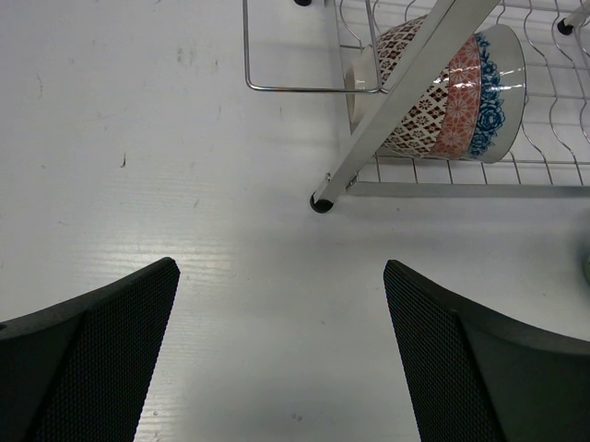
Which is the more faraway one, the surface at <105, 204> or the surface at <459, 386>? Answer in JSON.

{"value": "surface at <105, 204>"}

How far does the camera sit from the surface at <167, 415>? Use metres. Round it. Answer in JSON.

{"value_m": 0.29}

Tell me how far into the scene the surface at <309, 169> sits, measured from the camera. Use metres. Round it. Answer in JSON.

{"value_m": 0.37}

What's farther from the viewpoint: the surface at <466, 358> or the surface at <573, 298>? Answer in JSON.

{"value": "surface at <573, 298>"}

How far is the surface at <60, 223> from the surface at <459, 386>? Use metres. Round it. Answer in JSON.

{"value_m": 0.34}

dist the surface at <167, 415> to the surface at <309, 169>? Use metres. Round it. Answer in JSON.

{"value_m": 0.26}

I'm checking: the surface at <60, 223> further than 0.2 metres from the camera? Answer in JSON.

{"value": true}

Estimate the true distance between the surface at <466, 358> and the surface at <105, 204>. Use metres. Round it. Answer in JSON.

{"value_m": 0.33}

